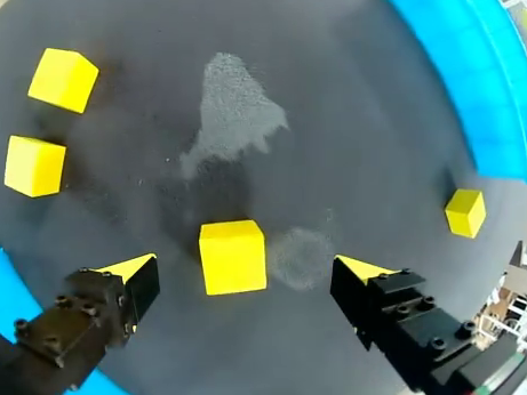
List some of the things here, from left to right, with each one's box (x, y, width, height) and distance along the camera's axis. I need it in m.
yellow cube: [29, 48, 69, 65]; 0.096 m
yellow cube: [199, 220, 69, 76]; 0.107 m

